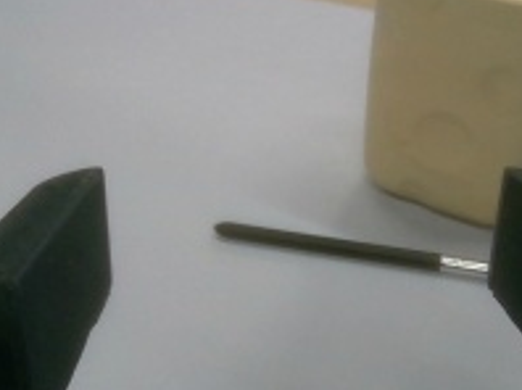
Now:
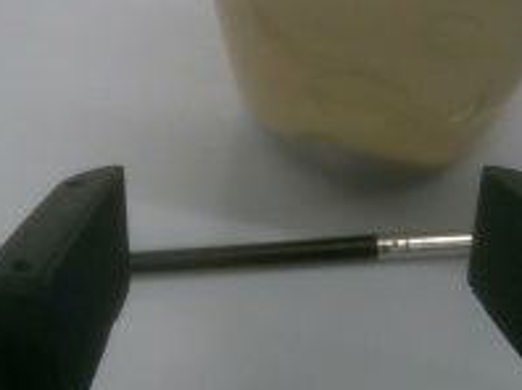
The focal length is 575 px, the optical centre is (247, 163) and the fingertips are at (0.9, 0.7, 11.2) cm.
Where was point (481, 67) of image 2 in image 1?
[520, 106]
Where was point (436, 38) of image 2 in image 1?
[494, 81]
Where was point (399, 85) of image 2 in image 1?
[470, 124]
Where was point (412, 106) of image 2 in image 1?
[477, 144]
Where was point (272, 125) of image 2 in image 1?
[382, 176]
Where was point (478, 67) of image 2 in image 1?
[518, 106]
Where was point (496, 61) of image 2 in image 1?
out of view
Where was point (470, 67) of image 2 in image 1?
[514, 106]
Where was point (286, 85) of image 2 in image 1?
[399, 130]
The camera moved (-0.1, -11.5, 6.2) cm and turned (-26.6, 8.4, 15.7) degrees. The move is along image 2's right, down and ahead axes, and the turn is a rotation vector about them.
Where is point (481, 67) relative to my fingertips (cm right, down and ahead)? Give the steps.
Same point in image 1: (520, 106)
Lens distortion: small
Corrected for the turn = (520, 106) rotated by (26.6, -8.4, -15.7) degrees = (397, -261)
Disparity in y = -261 - 67 = -328 px
Pixels from centre = -261 - 163 = -424 px
Depth = (focal length · move down - pixels from centre · move ahead) / disparity = (575 · (-11.5) - (-424) · 6.2) / (-328) = (-6612.5 - (-2628.8)) / (-328) = -3983.7 / (-328) = 12.1 cm
Right of the camera = (x - centre x) · depth / focal length = (481 - 247) · 12.1 / 575 = 4.9 cm
Down from the camera = (y - centre y) · depth / focal length = (67 - 163) · 12.1 / 575 = -2.0 cm
From the fingertips = (right, down, depth) - fingertips = (4.9, -2.0, 12.1) - (0.9, 0.7, 11.2) = (4.0, -2.7, 0.9) cm
Between the fingers? no
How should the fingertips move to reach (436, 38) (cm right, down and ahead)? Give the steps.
Same point in image 1: (494, 81)
Lens distortion: small
Corrected for the turn = (494, 81) rotated by (26.6, -8.4, -15.7) degrees = (366, -289)
Disparity in y = -289 - 38 = -327 px
Pixels from centre = -289 - 163 = -452 px
Depth = (focal length · move down - pixels from centre · move ahead) / disparity = (575 · (-11.5) - (-452) · 6.2) / (-327) = (-6612.5 - (-2802.4)) / (-327) = -3810.1 / (-327) = 11.7 cm
Right of the camera = (x - centre x) · depth / focal length = (436 - 247) · 11.7 / 575 = 3.8 cm
Down from the camera = (y - centre y) · depth / focal length = (38 - 163) · 11.7 / 575 = -2.5 cm
From the fingertips = (right, down, depth) - fingertips = (3.8, -2.5, 11.7) - (0.9, 0.7, 11.2) = (2.9, -3.2, 0.5) cm
Between the fingers? no
